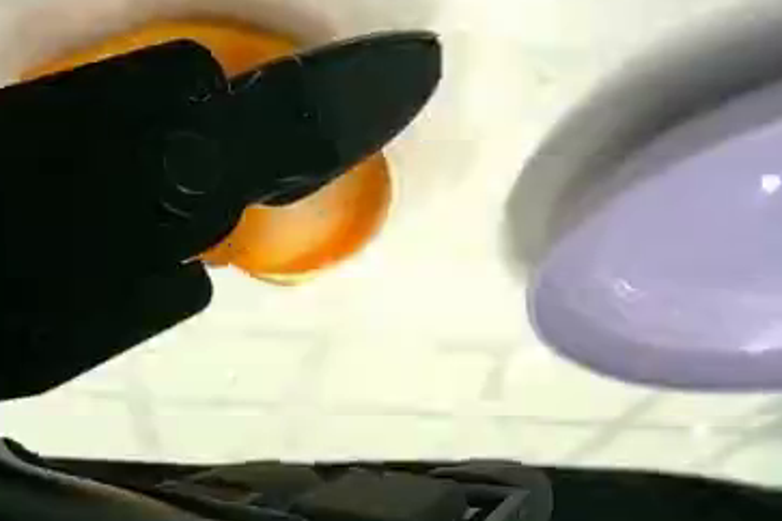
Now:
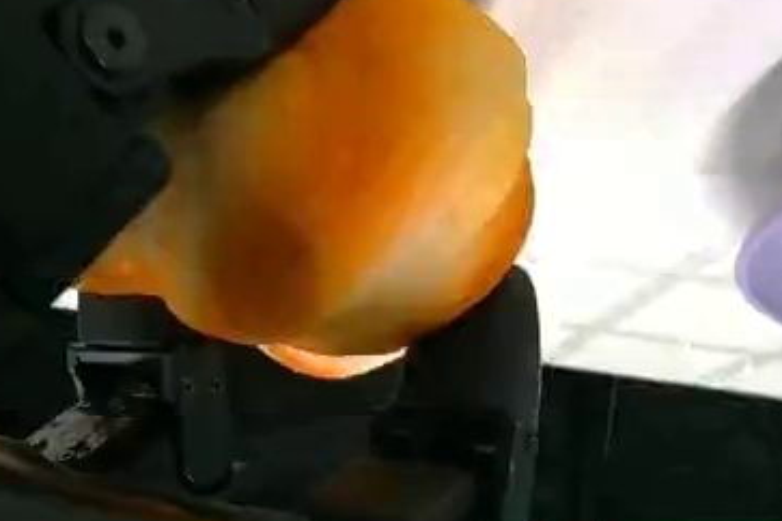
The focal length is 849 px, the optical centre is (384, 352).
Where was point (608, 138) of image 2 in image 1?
[429, 238]
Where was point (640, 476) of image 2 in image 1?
out of view
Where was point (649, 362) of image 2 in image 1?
[527, 446]
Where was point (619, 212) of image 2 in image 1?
[456, 298]
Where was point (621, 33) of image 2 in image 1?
[415, 159]
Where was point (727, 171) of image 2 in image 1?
[520, 255]
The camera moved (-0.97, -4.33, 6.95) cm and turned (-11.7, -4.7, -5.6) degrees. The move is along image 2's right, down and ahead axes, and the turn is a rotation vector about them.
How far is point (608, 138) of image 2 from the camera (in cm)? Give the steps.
Match in image 1: (429, 238)
Lens distortion: small
Corrected for the turn = (429, 238) rotated by (11.7, 4.7, 5.6) degrees = (524, 61)
Shift in x = 524 - 608 = -84 px
Pixels from centre = 524 - 384 = 140 px
Depth = (focal length * move right - pixels from centre * move ahead) / shift = (849 * (-0.97) - 140 * 6.95) / (-84) = (-823.53 - 973) / (-84) = -1796.53 / (-84) = 21.4 cm
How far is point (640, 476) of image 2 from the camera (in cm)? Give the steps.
Match in image 1: out of view, so can't triangulate
Estimated depth: about 85.3 cm
